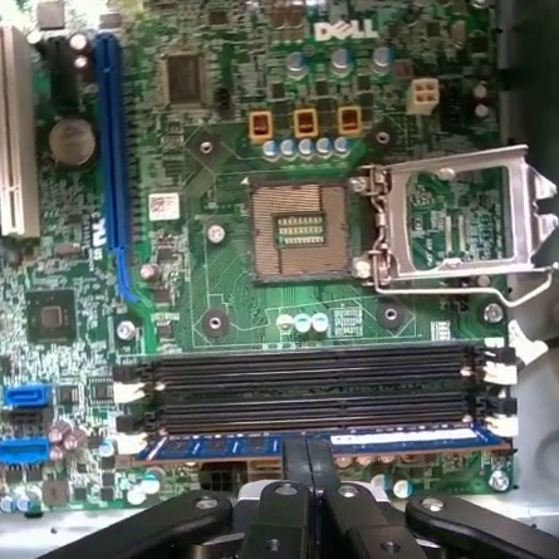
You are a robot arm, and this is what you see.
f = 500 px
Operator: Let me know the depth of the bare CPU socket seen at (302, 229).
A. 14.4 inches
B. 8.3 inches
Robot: B. 8.3 inches
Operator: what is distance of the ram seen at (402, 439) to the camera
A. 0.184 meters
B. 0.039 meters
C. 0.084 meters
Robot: A. 0.184 meters
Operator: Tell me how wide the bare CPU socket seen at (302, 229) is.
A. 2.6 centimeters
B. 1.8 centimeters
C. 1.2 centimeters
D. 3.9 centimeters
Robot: D. 3.9 centimeters
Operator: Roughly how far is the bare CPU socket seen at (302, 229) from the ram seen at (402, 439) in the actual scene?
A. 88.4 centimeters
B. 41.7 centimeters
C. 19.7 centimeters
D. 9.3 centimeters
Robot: D. 9.3 centimeters
